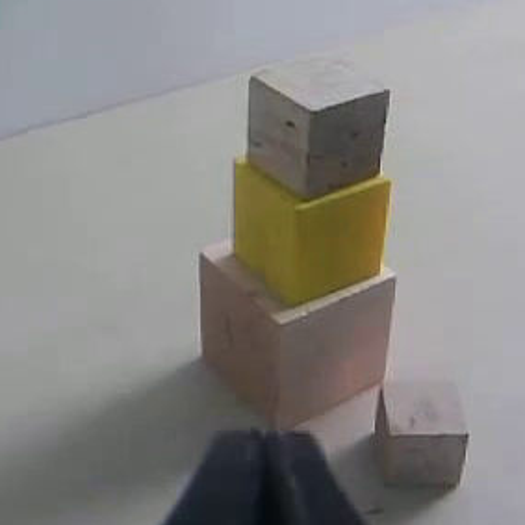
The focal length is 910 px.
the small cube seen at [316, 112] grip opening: 6.7 cm.
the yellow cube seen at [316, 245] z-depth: 46.0 cm.
